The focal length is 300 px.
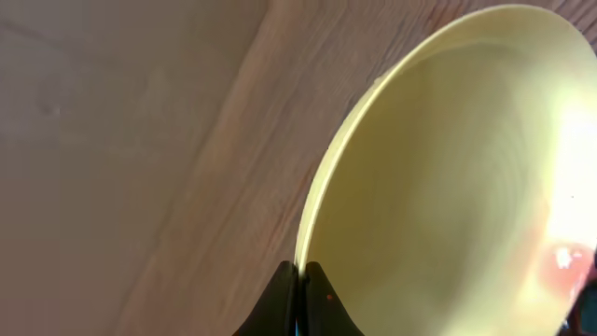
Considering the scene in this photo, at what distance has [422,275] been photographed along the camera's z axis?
146mm

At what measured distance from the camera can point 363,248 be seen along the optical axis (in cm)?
12.6

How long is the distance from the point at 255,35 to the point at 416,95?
46.4cm

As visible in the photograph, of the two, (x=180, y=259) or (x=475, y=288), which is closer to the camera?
(x=475, y=288)

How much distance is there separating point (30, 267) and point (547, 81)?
0.78 m

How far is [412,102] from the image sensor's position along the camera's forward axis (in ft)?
0.39

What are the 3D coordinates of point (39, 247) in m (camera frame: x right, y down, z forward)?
(-0.475, 0.144, 0.549)

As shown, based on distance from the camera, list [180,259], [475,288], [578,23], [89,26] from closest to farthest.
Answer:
[475,288]
[578,23]
[89,26]
[180,259]

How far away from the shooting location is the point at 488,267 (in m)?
0.16

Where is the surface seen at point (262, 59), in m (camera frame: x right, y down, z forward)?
(-0.060, -0.180, 0.496)

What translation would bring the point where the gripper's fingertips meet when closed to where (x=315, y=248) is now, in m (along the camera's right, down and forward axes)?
(0.007, -0.005, 0.013)

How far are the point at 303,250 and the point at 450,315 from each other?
11.6cm

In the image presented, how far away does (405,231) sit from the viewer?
136 millimetres

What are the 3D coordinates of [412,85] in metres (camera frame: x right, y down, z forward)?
(0.044, -0.032, 0.117)

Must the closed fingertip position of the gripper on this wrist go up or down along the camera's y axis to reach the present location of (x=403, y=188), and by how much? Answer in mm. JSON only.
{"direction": "up", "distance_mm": 26}

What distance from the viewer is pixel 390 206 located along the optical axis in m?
0.13

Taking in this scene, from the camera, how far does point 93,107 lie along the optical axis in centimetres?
45.8

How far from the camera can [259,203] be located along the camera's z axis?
1.474 ft

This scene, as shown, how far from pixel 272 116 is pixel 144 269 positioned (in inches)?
20.05

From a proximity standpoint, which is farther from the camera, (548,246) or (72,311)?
(72,311)

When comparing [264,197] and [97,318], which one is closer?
[264,197]

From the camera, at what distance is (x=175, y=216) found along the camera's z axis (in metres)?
0.63

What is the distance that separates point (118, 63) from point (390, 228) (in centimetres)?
47.1

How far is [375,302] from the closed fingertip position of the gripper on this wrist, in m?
0.06

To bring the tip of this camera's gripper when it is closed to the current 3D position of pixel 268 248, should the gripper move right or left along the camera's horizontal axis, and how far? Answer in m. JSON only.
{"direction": "left", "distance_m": 0.043}

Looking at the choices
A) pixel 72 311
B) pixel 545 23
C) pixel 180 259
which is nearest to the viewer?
pixel 545 23
